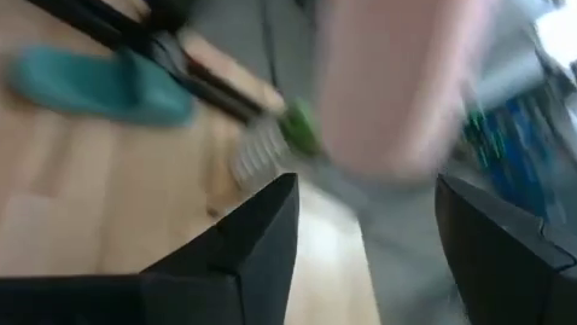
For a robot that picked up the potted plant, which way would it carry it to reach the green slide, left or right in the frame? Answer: left
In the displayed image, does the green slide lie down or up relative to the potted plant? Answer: up
